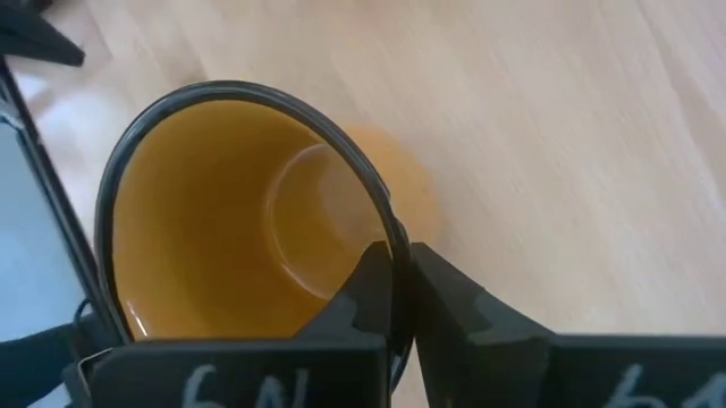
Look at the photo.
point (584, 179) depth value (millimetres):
310
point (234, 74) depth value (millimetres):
388
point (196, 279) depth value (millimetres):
144
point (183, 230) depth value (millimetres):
141
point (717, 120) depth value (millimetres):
288
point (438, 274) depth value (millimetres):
82
